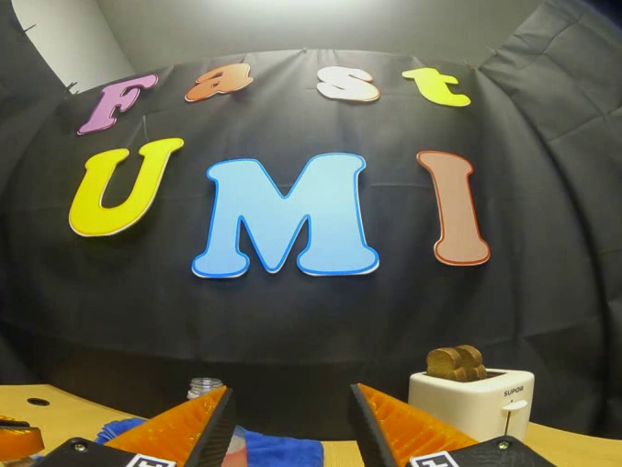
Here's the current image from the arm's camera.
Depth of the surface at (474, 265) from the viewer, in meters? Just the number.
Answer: 0.539
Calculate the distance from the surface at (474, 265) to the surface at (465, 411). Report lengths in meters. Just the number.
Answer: 0.360
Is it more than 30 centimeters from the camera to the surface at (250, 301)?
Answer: yes
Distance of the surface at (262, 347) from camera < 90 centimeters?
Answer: yes
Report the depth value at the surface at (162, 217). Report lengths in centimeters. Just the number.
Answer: 59.1
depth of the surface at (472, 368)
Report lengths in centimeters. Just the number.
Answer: 32.9
